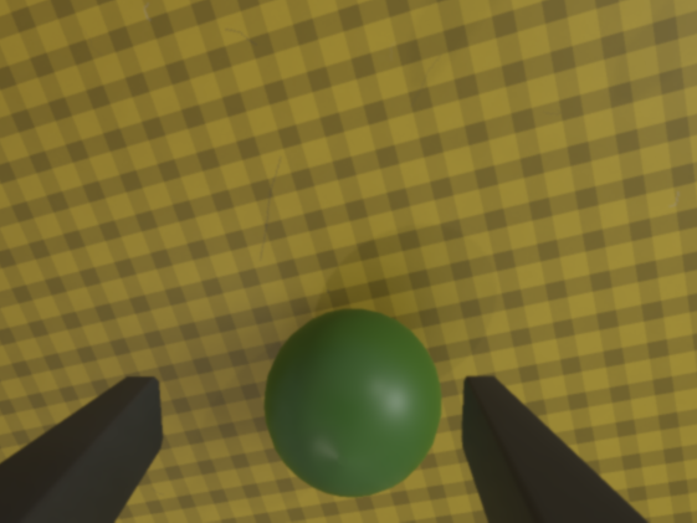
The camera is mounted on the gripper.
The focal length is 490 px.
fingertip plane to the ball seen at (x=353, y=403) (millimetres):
46
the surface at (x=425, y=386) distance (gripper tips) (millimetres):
72
